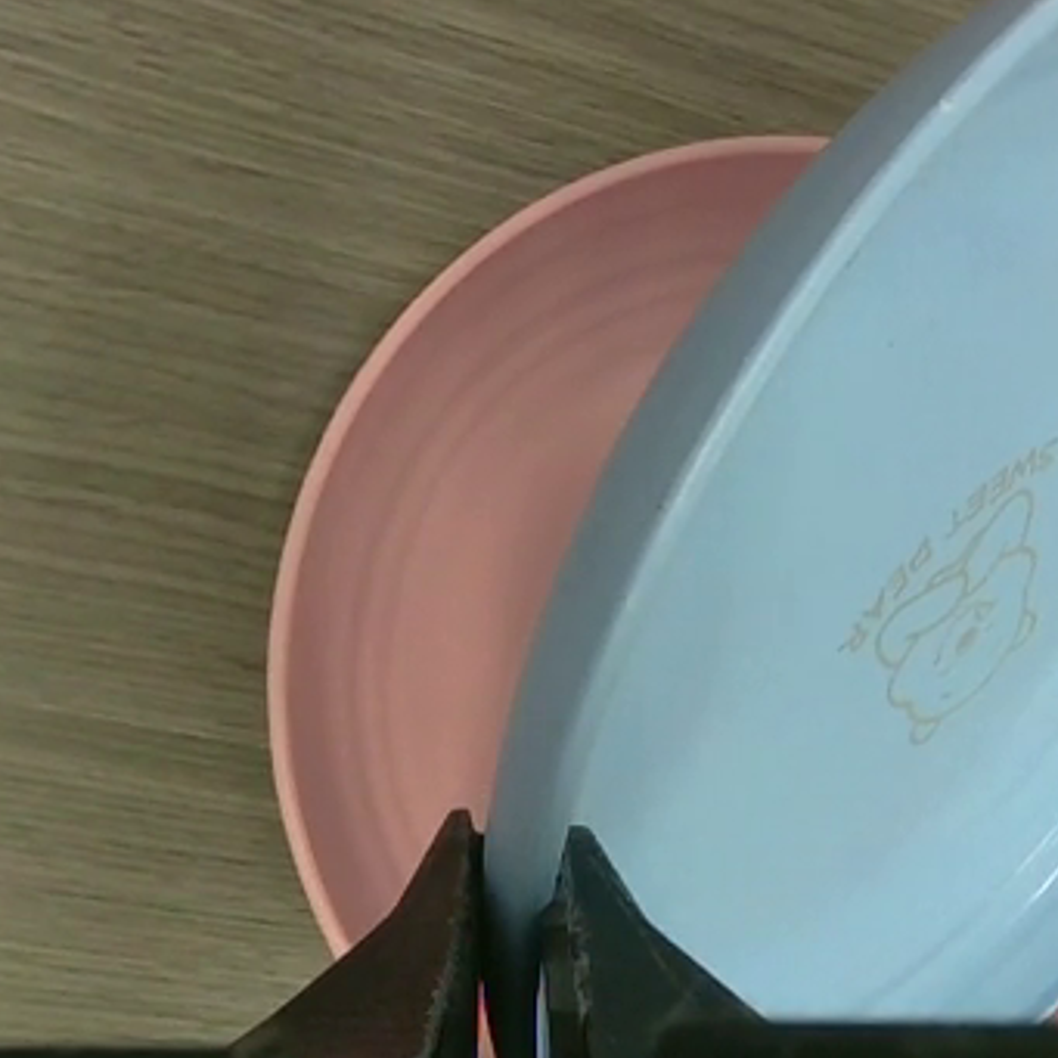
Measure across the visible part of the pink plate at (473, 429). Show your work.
Physical size ≈ 13.7 cm
Edge pixels: (292, 850), (638, 159)
Size in pixels = √((638 - 292)² + (850 - 159)²) = 773 px
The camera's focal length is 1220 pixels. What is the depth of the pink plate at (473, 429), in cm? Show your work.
Depth = focal length · physical size / size in pixels = 1220 · 13.7 / 773 = 21.6 cm
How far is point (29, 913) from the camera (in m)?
0.216
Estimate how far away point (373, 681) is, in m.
0.229
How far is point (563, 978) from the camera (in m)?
0.096
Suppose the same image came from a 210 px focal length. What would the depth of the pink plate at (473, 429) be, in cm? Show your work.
Depth = focal length · physical size / size in pixels = 210 · 13.7 / 773 = 3.7 cm
